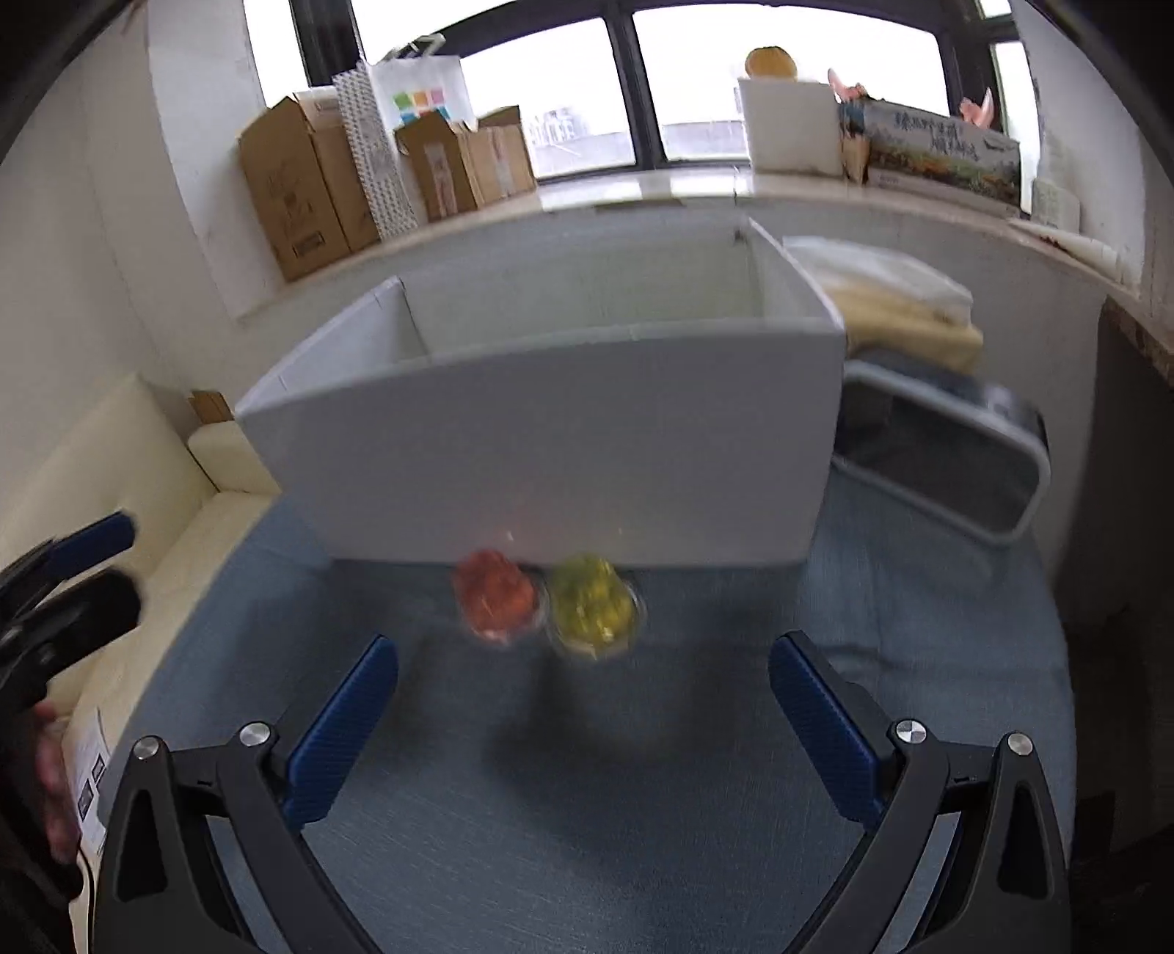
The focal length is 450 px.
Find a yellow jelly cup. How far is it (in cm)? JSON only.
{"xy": [593, 606], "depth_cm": 17.9}
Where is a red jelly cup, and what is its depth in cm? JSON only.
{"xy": [497, 593], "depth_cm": 19.5}
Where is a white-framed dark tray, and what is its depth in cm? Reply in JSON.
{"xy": [947, 463], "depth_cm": 21.2}
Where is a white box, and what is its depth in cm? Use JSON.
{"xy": [558, 448], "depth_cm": 17.1}
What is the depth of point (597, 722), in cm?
16.6
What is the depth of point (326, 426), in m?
0.18
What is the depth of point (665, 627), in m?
0.19
